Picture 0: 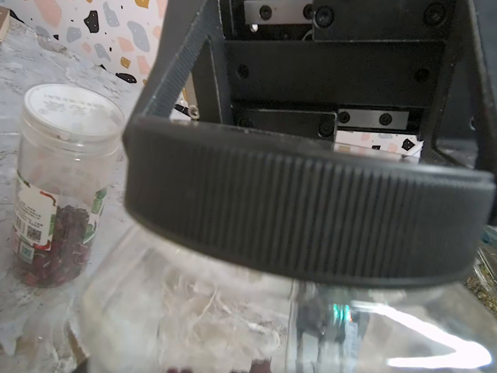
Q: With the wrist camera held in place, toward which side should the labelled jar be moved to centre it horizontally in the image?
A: Right.
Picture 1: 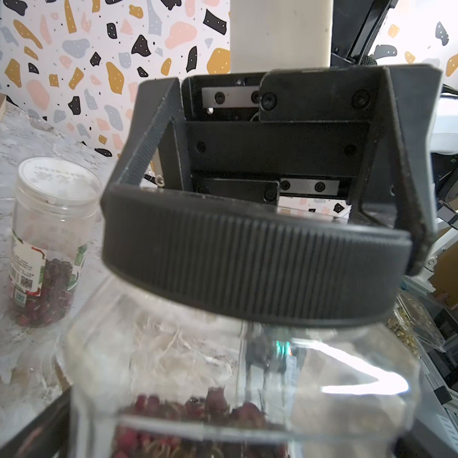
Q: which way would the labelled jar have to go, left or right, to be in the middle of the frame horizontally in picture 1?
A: Right.
